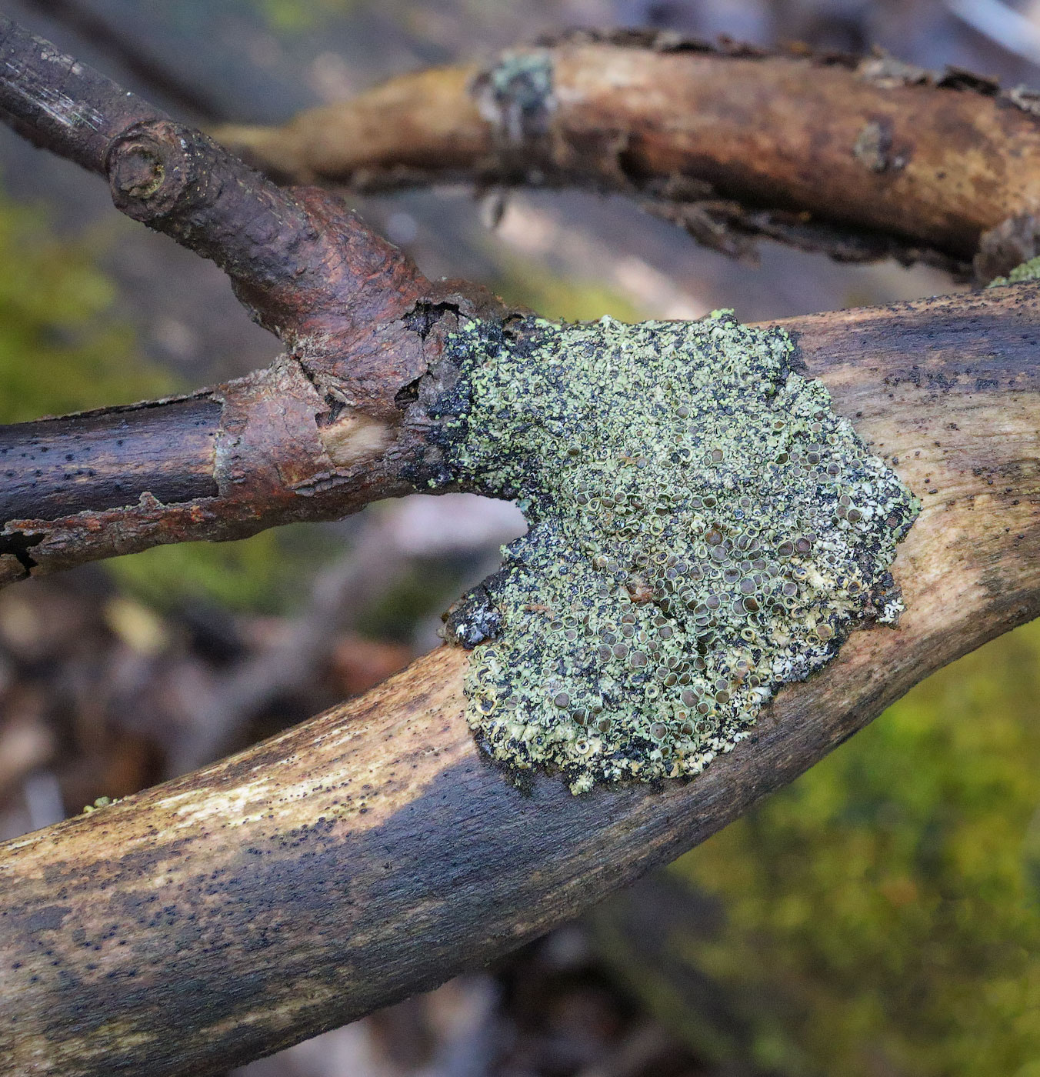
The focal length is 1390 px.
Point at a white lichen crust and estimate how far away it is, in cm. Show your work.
Location: (659, 538)
Endpoints: (601, 780), (714, 315)
Apparent size = sqrt((714 - 601)^2 + (780 - 315)^2) = 479 px
True size: about 3.2 cm
Distance = focal length * true size / apparent size = 1390 * 3.2 / 479 = 9.3 cm
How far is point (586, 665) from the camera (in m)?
0.090
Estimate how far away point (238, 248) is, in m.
0.094
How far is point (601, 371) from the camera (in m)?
0.097
